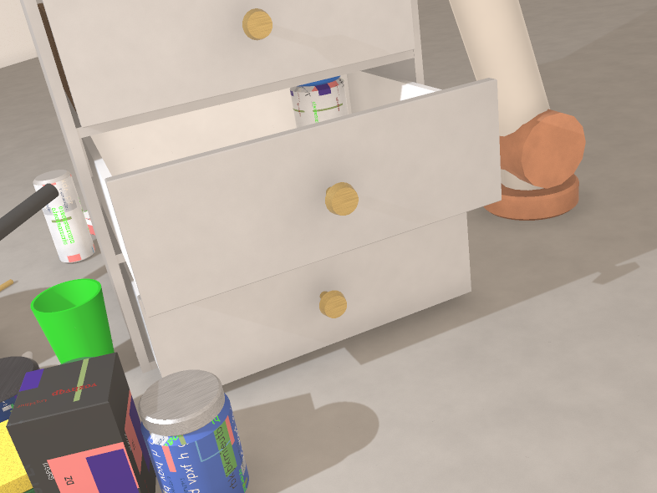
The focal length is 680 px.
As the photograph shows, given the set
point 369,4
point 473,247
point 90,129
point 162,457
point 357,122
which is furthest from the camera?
point 473,247

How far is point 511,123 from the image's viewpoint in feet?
2.92

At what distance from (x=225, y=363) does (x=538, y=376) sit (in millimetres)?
297

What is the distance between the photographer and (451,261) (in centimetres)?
73.3

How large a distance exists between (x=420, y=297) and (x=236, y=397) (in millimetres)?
221

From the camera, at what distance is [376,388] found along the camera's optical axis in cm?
64.7

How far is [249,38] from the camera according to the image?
2.101 feet

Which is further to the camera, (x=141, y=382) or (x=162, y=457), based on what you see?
(x=141, y=382)

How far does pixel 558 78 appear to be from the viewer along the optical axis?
5.185ft

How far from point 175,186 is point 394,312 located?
0.996 feet

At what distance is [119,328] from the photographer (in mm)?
822

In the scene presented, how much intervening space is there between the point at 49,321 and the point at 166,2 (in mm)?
327

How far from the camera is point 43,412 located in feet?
1.56

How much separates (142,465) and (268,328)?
0.18 meters

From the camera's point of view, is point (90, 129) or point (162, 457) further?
point (90, 129)

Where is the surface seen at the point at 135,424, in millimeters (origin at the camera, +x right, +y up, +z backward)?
(-155, -143, -547)

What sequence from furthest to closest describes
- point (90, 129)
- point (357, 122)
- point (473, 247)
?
1. point (473, 247)
2. point (90, 129)
3. point (357, 122)

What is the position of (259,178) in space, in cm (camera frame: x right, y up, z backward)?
(-5.5, 5.4, -54.2)

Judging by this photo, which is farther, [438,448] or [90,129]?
[90,129]

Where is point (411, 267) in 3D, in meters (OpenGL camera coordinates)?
(0.087, -0.022, -0.714)

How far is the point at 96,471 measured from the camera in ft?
1.64

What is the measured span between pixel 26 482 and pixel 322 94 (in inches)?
18.96

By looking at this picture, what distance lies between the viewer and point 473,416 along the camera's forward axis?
59.3cm
